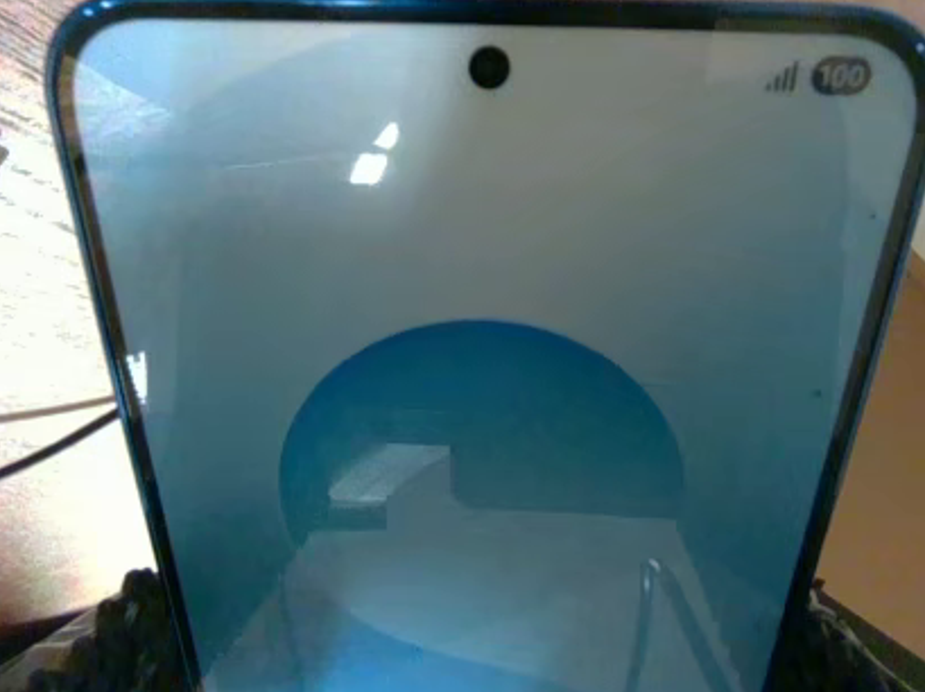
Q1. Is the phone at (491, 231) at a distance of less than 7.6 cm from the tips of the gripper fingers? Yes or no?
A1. Yes

